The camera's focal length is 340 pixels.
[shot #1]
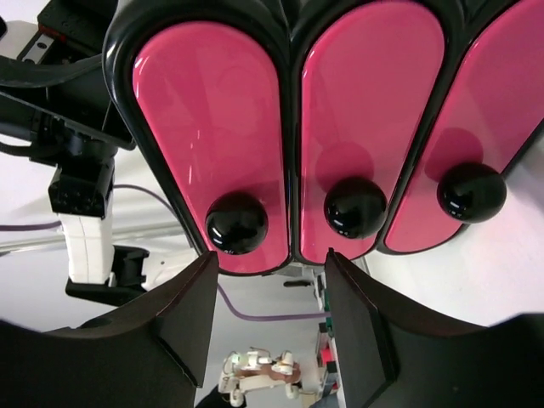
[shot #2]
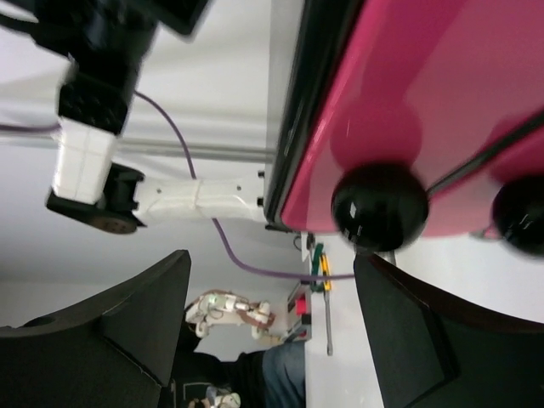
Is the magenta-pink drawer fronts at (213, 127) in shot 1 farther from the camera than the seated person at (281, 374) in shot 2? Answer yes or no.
no
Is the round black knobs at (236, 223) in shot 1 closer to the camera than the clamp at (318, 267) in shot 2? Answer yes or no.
yes
